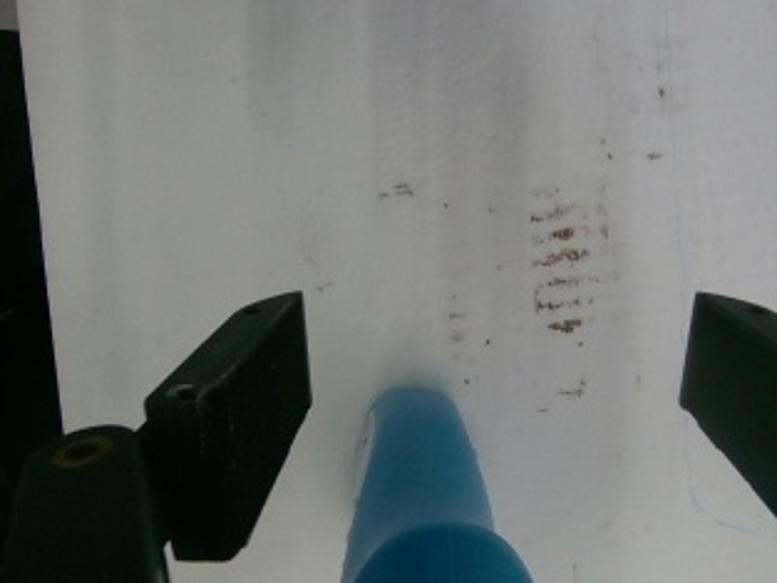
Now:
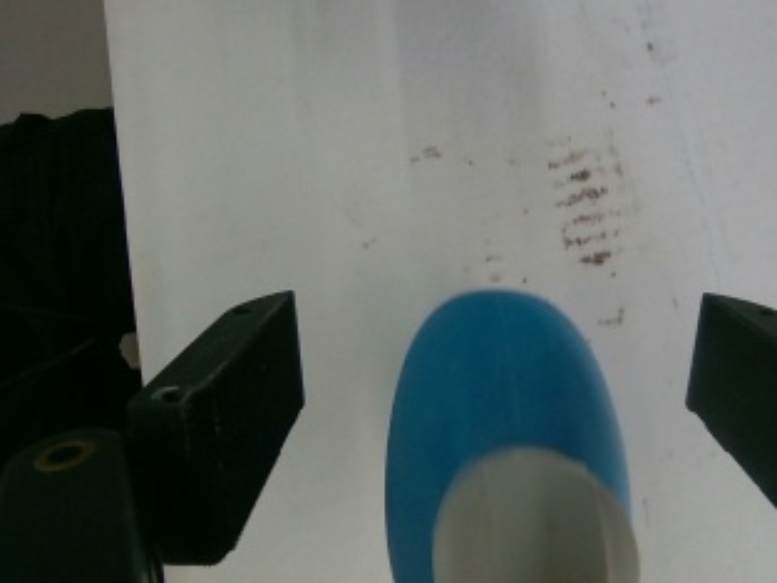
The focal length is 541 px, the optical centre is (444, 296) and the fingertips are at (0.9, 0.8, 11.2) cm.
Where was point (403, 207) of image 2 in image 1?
[365, 249]
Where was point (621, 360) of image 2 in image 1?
[575, 432]
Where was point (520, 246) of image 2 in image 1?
[487, 305]
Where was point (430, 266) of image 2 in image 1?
[389, 318]
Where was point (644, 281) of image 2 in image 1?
[610, 354]
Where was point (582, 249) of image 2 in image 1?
[552, 314]
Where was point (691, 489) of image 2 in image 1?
[621, 558]
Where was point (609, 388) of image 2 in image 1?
[560, 458]
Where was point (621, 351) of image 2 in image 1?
[576, 422]
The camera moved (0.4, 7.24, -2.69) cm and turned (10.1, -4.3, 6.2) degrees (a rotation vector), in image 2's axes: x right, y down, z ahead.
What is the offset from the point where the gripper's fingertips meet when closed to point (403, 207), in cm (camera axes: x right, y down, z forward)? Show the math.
Match in image 1: (365, 249)
Lens distortion: small
With the camera's turn undone = (365, 249) rotated by (-10.1, 4.3, -6.2) degrees = (407, 351)
Shift in y = 351 - 207 = 144 px
Pixels from centre = 351 - 296 = 55 px
Depth = (focal length * move down - pixels from centre * move ahead) / shift = (541 * 7.24 - 55 * (-2.69)) / 144 = (3916.84 - (-147.95)) / 144 = 4064.79 / 144 = 28.2 cm
Right of the camera = (x - centre x) * depth / focal length = (403 - 444) * 28.2 / 541 = -2.1 cm
Down from the camera = (y - centre y) * depth / focal length = (207 - 296) * 28.2 / 541 = -4.6 cm
Offset = (right, down, depth) - fingertips = (-2.1, -4.6, 28.2) - (0.9, 0.8, 11.2) = (-3.0, -5.4, 17.0) cm
Between the fingers? no
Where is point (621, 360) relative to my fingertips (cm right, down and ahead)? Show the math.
Match in image 1: (575, 432)
Lens distortion: small
With the camera's turn undone = (575, 432) rotated by (-10.1, 4.3, -6.2) degrees = (649, 525)
Shift in y = 525 - 360 = 165 px
Pixels from centre = 525 - 296 = 229 px
Depth = (focal length * move down - pixels from centre * move ahead) / shift = (541 * 7.24 - 229 * (-2.69)) / 165 = (3916.84 - (-616.01)) / 165 = 4532.85 / 165 = 27.5 cm
Right of the camera = (x - centre x) * depth / focal length = (621 - 444) * 27.5 / 541 = 9.0 cm
Down from the camera = (y - centre y) * depth / focal length = (360 - 296) * 27.5 / 541 = 3.3 cm
Offset = (right, down, depth) - fingertips = (9.0, 3.3, 27.5) - (0.9, 0.8, 11.2) = (8.1, 2.5, 16.3) cm
Between the fingers? no
